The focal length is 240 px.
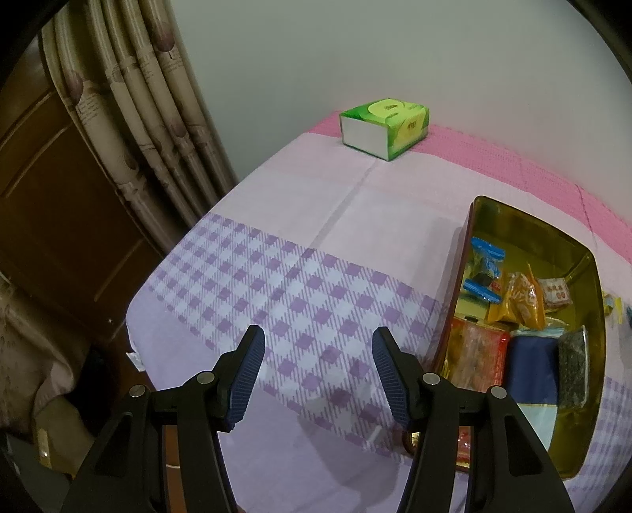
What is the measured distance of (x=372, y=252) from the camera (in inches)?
9.67

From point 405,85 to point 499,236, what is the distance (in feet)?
1.240

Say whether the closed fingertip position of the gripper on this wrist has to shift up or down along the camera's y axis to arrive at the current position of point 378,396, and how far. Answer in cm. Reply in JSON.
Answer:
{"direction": "down", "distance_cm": 6.6}

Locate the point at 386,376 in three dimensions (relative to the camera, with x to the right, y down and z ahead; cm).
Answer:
(2.8, 4.5, 8.9)

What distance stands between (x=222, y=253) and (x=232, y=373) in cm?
22.6

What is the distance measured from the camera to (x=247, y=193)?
345 millimetres

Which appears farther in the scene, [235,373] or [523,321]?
[523,321]

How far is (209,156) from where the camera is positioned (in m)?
0.831

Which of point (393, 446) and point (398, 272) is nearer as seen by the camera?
point (393, 446)

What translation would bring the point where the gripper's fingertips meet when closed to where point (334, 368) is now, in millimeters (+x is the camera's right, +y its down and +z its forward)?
(15, 48, 55)

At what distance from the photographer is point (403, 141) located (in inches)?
13.15

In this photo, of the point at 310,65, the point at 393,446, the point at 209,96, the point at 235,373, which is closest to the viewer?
the point at 235,373

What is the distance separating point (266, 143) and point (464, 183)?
657 millimetres

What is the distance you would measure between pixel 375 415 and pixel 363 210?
0.222 meters

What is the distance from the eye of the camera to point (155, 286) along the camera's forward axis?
26.9 cm

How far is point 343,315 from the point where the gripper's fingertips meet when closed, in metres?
0.085

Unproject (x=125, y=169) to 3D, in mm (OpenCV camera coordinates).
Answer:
(-628, -317, 566)

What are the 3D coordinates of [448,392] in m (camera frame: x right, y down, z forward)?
(0.044, 0.042, 0.065)

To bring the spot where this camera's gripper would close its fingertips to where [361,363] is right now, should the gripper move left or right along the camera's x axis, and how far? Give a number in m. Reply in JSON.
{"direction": "right", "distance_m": 0.036}

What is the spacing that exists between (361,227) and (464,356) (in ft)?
0.576

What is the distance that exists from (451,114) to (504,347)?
1.519 feet

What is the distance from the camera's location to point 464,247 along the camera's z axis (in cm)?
17.9

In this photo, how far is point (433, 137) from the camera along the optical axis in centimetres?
38.3

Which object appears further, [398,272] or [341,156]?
[341,156]

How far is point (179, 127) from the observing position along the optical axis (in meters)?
0.668

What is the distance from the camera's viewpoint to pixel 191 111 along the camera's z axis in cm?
66.8

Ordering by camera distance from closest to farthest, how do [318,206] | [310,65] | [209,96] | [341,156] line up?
[318,206] → [341,156] → [310,65] → [209,96]
